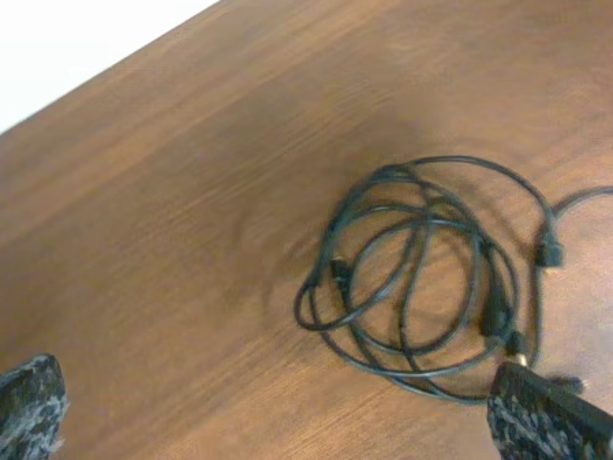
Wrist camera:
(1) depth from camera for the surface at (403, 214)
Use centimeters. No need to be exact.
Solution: 43
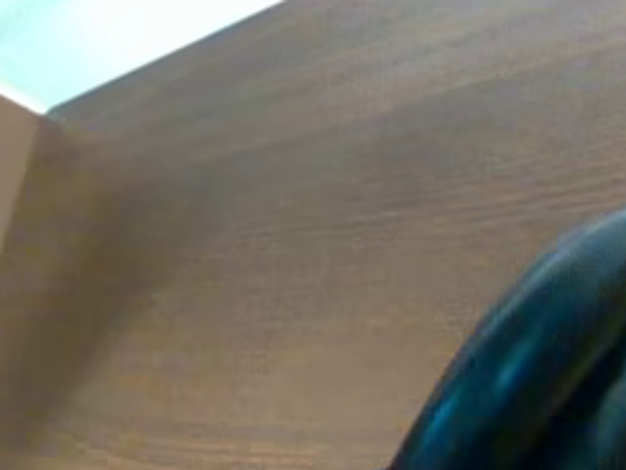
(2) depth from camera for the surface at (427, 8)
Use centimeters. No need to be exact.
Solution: 62
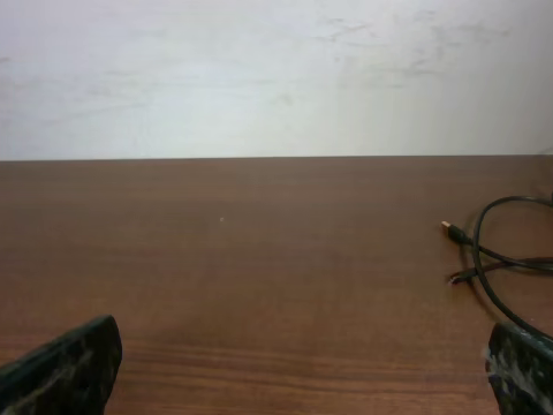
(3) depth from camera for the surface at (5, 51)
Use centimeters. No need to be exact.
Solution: 61
